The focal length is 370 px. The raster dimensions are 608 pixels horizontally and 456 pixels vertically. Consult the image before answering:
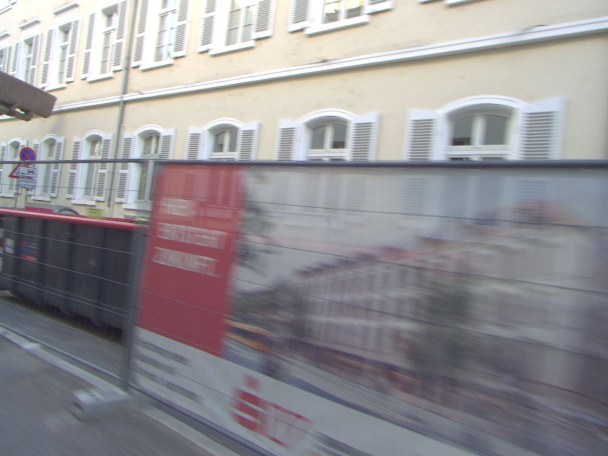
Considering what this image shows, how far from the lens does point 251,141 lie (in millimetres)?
8510

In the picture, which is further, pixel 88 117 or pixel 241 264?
pixel 88 117

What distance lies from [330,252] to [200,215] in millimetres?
1094

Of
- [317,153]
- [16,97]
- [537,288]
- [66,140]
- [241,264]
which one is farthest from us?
[66,140]

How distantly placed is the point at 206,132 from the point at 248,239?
7582mm

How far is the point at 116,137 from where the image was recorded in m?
11.2

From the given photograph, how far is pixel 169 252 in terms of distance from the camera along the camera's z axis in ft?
9.51

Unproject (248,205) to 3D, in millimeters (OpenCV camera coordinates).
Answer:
(-372, -146, 2520)

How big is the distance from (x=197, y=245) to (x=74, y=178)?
11898 mm

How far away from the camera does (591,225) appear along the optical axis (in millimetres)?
1512

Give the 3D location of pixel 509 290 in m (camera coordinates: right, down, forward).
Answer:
(0.93, 0.27, 1.67)

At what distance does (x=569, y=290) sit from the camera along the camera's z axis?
155 centimetres

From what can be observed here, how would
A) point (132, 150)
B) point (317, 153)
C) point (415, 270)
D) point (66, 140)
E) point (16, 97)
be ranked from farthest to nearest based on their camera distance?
point (66, 140) → point (16, 97) → point (132, 150) → point (317, 153) → point (415, 270)

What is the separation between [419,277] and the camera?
1.86 meters

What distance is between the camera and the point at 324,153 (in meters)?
7.69

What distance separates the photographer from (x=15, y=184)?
48.5ft

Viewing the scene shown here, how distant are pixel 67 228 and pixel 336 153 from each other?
4772 millimetres

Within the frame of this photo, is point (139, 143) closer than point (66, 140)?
Yes

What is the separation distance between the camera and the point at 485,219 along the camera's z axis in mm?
1732

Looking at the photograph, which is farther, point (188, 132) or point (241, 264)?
point (188, 132)

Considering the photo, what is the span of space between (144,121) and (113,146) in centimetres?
157

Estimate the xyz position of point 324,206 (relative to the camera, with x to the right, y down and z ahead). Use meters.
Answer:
(0.12, -0.12, 2.21)

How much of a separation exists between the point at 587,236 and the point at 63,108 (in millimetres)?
15431
